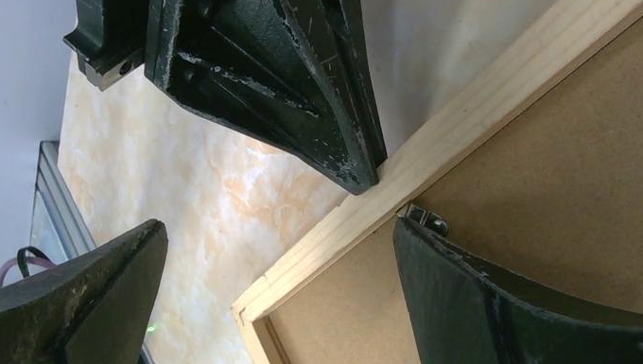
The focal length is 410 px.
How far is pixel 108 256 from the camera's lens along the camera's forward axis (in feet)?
0.33

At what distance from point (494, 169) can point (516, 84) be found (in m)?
0.03

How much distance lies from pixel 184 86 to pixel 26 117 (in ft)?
1.56

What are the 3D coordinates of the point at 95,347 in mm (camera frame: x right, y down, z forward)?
(-52, 38, 91)

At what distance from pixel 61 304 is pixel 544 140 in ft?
0.42

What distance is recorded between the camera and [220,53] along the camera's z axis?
125 millimetres

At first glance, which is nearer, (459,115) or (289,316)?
(459,115)

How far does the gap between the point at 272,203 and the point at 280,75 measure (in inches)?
4.04

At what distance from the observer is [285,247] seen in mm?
214

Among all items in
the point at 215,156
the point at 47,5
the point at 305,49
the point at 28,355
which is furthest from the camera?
the point at 47,5

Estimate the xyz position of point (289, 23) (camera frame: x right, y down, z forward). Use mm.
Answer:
(-8, -40, 101)

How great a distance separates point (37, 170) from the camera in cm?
53.4

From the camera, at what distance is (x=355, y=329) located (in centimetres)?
17.6

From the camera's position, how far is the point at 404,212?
0.15m

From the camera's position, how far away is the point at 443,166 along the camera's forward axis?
13.5 cm

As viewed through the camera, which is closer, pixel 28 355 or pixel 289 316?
pixel 28 355

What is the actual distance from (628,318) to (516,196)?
6.1 cm

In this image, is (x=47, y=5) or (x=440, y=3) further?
(x=47, y=5)

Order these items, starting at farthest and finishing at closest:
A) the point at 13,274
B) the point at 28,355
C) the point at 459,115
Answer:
the point at 13,274 > the point at 459,115 > the point at 28,355

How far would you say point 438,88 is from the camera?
151 mm

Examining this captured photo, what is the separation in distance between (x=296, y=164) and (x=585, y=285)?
126 millimetres

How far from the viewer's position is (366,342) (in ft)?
0.56

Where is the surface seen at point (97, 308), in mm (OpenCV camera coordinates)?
(-52, 29, 91)
